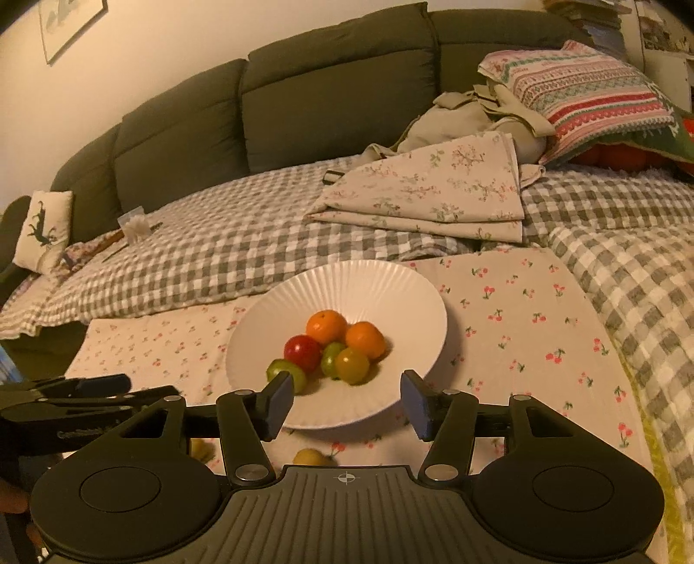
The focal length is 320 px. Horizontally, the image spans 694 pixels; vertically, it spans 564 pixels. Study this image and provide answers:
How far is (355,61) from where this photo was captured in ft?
2.319

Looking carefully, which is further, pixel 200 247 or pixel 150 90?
pixel 150 90

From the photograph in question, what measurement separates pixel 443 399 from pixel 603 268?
0.905 feet

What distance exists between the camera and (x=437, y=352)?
0.810 feet

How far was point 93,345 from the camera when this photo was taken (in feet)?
1.553

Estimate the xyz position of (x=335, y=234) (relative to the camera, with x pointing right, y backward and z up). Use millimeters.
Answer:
(-17, -437, 90)

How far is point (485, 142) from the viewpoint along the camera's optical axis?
440mm

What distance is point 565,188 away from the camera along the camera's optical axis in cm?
38.1

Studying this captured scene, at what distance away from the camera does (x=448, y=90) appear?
2.300 feet

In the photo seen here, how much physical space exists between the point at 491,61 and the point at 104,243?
123.8 centimetres

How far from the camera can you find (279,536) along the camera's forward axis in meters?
0.040

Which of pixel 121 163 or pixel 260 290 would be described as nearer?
pixel 260 290

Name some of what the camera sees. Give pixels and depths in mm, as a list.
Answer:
- striped pillow [581,91]: 348 mm
- red fruit [302,350]: 288 mm
- white ribbed plate [399,291]: 330 mm
- yellow fruit [310,457]: 218 mm

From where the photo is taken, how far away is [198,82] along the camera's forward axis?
0.840 meters

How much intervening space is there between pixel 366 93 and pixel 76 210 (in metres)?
1.230

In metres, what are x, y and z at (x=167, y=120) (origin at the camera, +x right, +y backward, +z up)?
(-0.627, -0.869, 0.624)

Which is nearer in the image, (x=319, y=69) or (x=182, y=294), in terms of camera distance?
(x=182, y=294)

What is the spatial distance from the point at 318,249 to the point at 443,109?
1.611 ft
